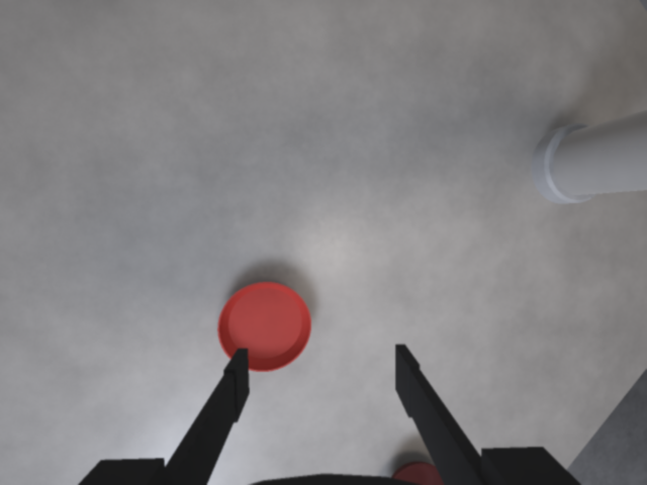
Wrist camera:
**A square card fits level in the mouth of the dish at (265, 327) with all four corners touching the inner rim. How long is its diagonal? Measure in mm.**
89 millimetres

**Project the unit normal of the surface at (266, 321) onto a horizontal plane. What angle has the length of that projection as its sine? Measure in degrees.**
0°

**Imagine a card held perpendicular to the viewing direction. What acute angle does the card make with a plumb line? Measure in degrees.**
79°

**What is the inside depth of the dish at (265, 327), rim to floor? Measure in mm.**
11 millimetres

